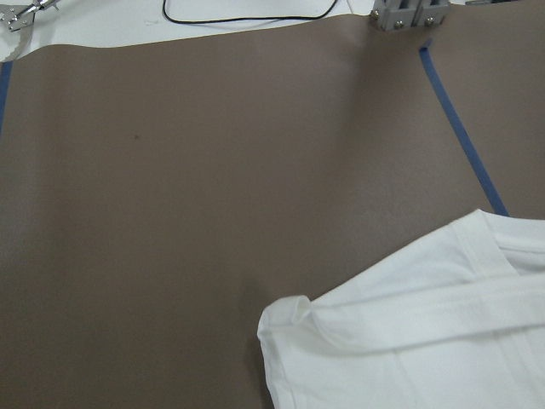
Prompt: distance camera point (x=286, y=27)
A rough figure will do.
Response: ~0.41 m

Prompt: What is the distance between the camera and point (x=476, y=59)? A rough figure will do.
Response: ~0.39 m

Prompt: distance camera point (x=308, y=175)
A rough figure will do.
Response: ~0.32 m

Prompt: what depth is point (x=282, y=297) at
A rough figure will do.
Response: ~0.28 m

